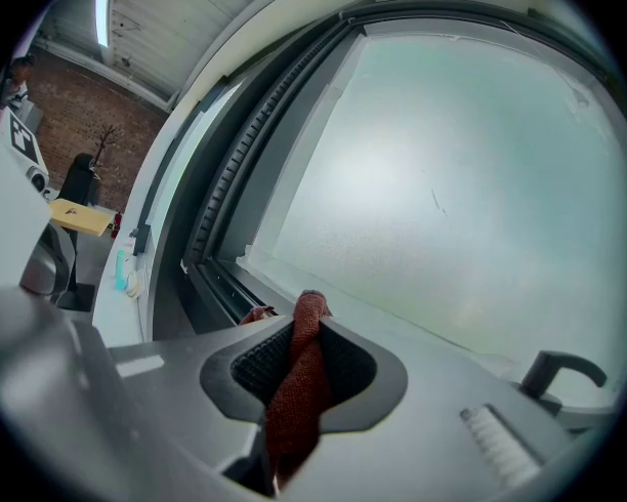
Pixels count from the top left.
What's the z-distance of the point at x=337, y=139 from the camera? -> About 20.1 centimeters.
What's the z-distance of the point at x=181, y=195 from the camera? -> About 16.7 centimeters.
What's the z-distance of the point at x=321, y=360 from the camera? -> About 9.0 centimeters.
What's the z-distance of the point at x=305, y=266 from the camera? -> About 19.1 centimeters.
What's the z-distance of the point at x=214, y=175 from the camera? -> About 18.3 centimeters.
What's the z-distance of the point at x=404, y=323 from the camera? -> About 12.9 centimeters.
